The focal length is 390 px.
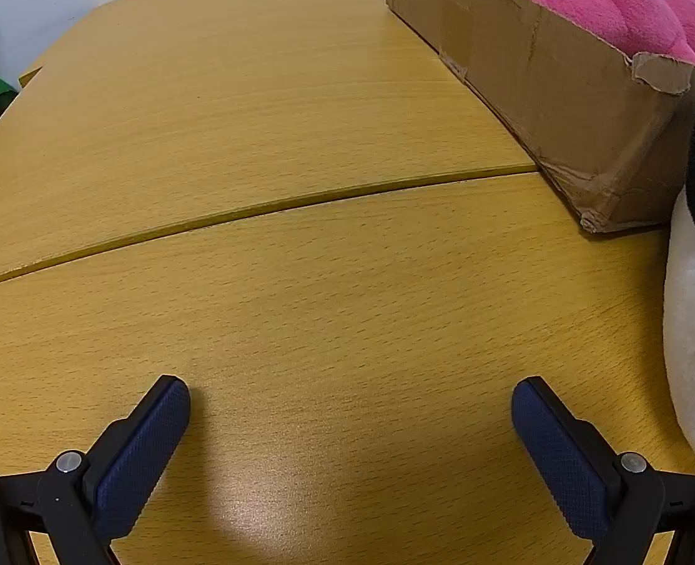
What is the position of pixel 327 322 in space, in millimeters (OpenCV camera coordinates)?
(-7, 13, 129)

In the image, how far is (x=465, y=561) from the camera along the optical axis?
0.276 feet

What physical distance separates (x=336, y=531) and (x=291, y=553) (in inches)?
0.57

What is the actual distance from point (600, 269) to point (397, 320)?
0.094 m

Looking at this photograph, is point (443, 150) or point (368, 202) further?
point (443, 150)

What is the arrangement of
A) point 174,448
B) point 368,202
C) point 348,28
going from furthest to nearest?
point 348,28, point 368,202, point 174,448

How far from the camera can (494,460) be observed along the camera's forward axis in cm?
10.1

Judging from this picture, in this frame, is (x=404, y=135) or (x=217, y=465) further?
(x=404, y=135)

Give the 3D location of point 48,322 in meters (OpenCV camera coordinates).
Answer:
(-0.128, 0.018, 0.127)

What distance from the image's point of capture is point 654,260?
141 mm

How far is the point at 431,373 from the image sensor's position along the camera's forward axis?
0.118 m

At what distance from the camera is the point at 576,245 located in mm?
146

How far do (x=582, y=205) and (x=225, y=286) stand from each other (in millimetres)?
153

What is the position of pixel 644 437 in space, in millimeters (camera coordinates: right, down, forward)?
(105, 57, 98)

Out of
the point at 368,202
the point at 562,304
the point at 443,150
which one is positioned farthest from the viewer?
the point at 443,150

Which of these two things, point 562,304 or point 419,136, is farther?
point 419,136

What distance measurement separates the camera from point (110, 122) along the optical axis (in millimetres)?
211

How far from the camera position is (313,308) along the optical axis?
0.132 meters

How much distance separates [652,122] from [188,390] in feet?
0.601

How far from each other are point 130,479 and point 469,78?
0.263 metres

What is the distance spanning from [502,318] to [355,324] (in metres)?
0.052

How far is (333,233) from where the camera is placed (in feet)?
0.494

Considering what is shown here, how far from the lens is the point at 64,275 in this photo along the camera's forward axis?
140 mm
